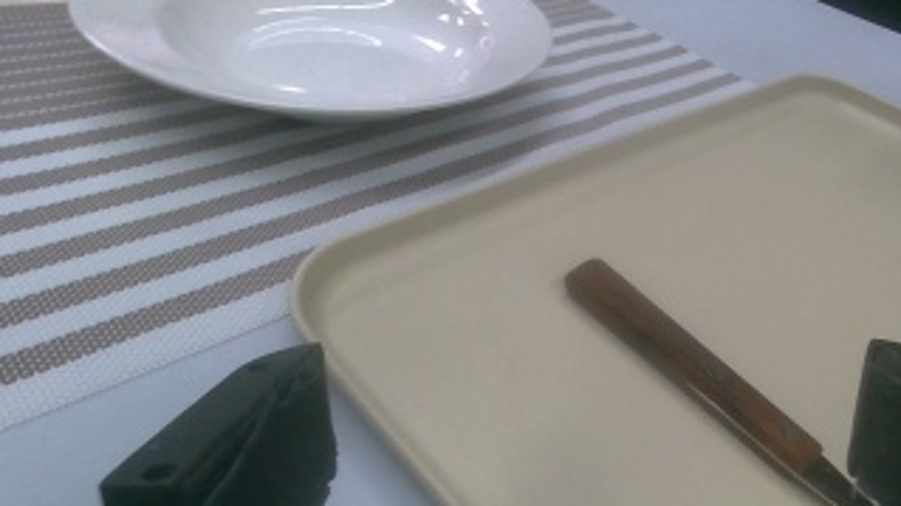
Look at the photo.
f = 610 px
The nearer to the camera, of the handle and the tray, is the handle.
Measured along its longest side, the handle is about 0.096 metres.
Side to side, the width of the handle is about 0.015 metres.
